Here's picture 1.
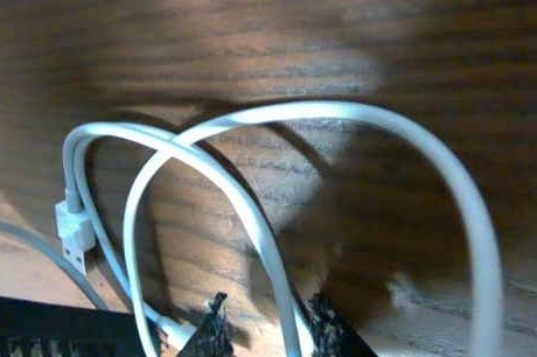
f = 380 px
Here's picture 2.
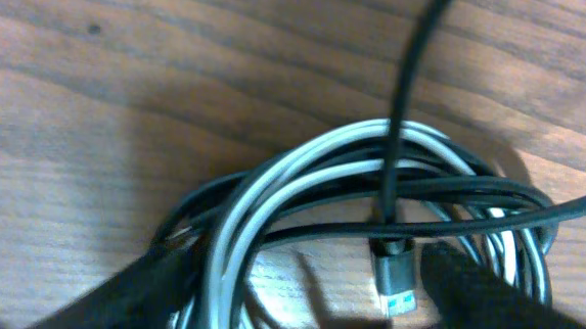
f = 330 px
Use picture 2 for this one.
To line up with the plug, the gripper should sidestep right.
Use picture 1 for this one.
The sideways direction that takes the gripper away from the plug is right.
